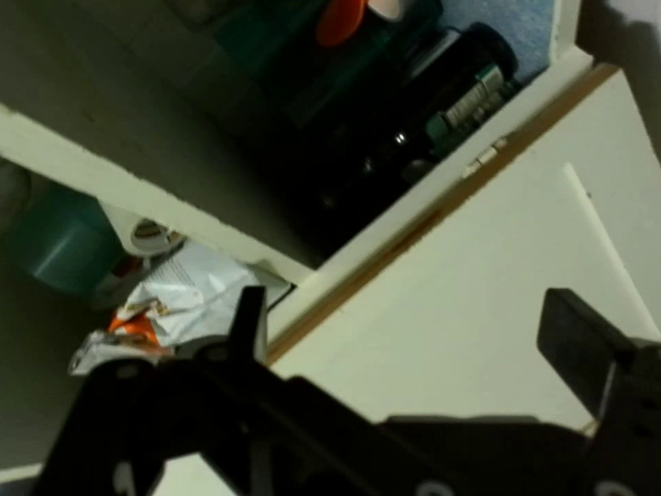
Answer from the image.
direct distance the shelf located at [69, 163]–the door located at [482, 275] (centimetres): 37.7
camera range to the spot at [657, 198] (centimetres): 49.5
the door located at [482, 275] depth estimate (centimetres): 48.5
depth reading for the spot at [467, 220] (centimetres): 44.8
